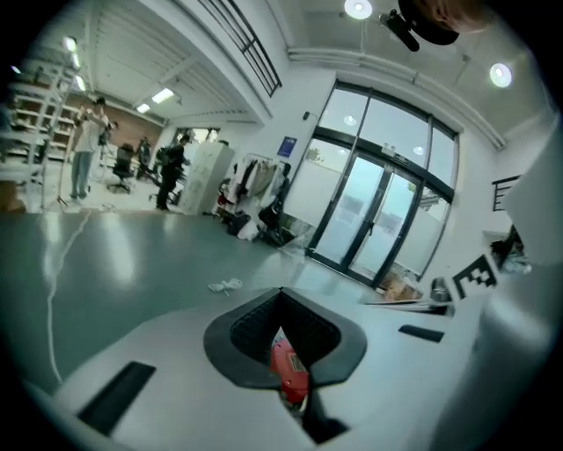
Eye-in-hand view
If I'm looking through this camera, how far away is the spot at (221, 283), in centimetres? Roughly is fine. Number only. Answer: 105
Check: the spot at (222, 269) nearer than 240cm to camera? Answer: yes
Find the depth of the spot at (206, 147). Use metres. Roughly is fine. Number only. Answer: 2.64
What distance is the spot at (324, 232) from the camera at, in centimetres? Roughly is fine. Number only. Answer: 273
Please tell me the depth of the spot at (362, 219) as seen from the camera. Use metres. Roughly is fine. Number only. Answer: 2.47
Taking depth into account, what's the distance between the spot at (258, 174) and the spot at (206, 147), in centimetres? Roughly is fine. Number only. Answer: 161
